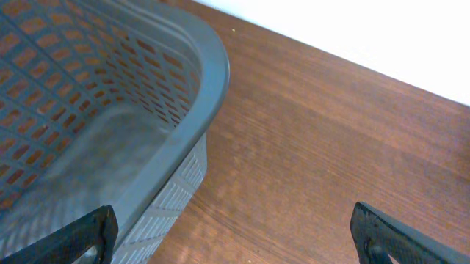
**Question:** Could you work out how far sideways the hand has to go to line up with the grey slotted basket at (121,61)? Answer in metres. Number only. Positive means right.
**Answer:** -0.155

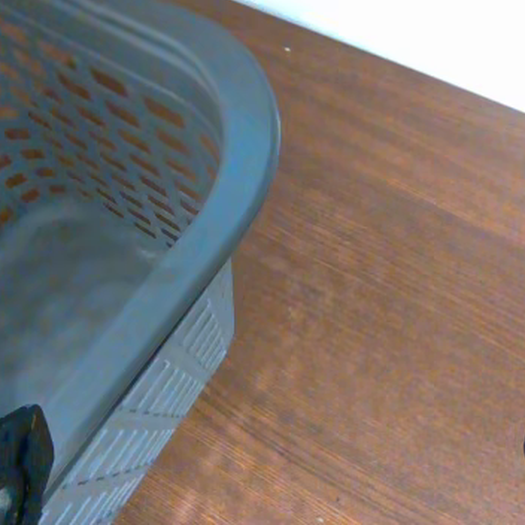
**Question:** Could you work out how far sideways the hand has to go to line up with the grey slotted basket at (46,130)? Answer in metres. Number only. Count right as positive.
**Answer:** -0.185

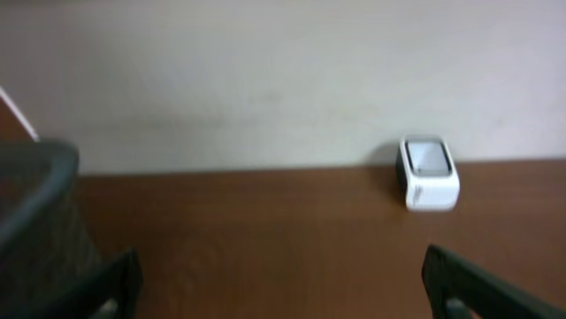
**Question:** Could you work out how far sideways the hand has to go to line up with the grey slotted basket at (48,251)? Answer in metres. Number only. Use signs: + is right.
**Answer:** -0.179

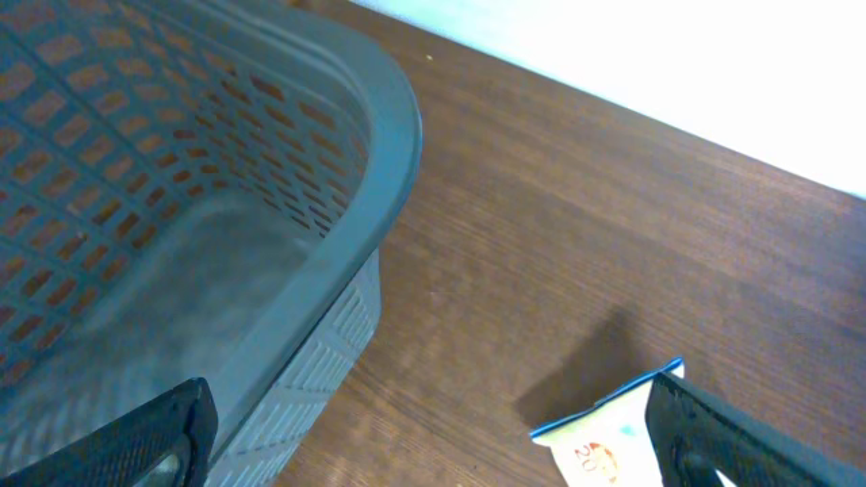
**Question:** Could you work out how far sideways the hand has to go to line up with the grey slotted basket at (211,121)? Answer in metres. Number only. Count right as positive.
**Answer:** -0.173

